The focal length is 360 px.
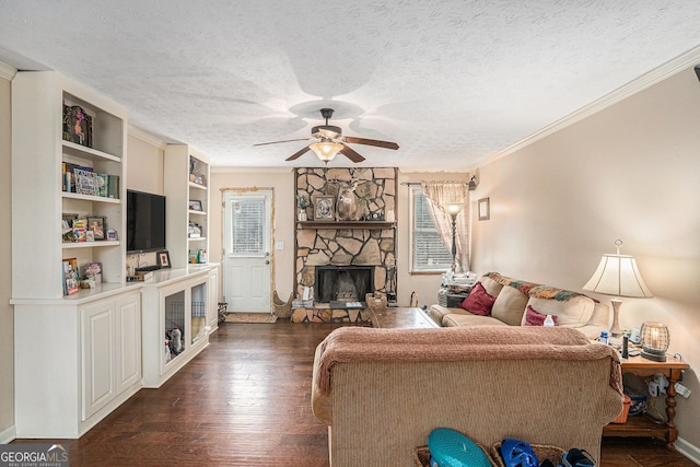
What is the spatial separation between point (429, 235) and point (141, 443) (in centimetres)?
476

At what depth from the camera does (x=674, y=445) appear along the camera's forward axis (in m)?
2.31

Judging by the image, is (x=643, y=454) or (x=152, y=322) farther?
(x=152, y=322)

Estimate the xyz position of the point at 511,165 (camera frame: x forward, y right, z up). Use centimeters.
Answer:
(458, 204, 86)

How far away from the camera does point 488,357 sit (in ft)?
5.23

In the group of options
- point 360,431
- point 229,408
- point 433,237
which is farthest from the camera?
point 433,237

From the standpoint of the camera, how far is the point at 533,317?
3.29 metres

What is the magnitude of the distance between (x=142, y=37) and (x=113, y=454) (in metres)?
2.51

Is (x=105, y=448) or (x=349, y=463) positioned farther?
(x=105, y=448)

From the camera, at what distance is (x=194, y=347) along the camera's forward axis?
4.08 m

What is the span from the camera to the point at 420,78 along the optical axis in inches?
97.7

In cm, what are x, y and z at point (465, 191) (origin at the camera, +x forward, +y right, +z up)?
(597, 190, 69)

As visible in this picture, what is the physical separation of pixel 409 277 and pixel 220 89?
4.27 meters

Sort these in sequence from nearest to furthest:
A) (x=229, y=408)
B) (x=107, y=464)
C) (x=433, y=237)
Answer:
1. (x=107, y=464)
2. (x=229, y=408)
3. (x=433, y=237)

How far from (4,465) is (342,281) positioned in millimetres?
4426

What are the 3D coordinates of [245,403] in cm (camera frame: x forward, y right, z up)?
(297, -86, -139)

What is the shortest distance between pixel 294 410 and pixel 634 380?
253 centimetres

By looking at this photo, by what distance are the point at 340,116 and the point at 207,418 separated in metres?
2.72

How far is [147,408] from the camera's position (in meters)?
2.89

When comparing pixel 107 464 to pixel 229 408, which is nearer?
pixel 107 464

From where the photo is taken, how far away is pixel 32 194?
241cm

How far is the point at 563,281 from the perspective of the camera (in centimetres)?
349

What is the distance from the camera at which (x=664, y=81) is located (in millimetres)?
2402
